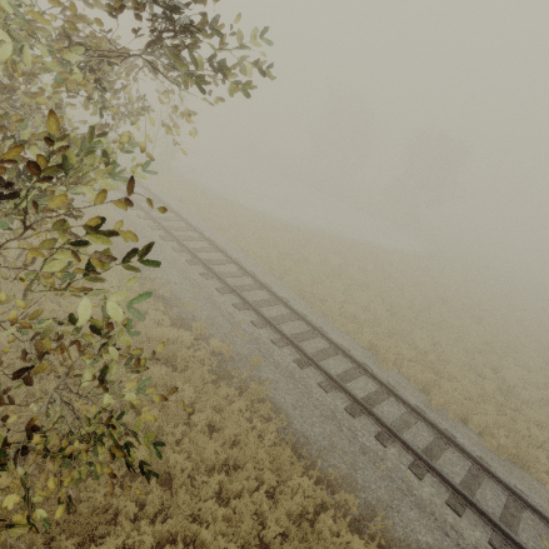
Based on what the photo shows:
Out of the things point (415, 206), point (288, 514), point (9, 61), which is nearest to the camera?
point (9, 61)

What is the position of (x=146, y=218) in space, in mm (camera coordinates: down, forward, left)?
(-2481, 17553, 5376)

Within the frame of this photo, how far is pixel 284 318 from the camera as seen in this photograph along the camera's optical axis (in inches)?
547

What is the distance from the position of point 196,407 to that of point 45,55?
852 centimetres

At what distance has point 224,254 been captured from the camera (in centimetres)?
1685

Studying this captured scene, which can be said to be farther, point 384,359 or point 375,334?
point 375,334

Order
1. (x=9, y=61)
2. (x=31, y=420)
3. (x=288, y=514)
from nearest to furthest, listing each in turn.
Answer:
(x=9, y=61) < (x=31, y=420) < (x=288, y=514)

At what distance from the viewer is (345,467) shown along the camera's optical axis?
931 centimetres

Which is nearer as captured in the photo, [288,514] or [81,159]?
[81,159]

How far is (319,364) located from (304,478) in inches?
142

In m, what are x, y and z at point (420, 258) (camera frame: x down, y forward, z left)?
(-1.31, 30.47, -11.54)

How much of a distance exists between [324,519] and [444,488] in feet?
10.3

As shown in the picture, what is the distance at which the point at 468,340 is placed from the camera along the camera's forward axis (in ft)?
61.7

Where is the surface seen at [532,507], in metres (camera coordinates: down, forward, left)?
(5.49, 9.63, -6.16)

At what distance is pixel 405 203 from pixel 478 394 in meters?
35.0

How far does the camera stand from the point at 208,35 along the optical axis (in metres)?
2.93

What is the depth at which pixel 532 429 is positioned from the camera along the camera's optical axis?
1338 cm

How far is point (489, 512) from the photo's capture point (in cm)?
928

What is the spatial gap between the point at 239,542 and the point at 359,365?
6482 millimetres

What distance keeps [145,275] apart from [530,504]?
12469mm

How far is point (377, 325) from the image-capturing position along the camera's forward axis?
55.7 feet
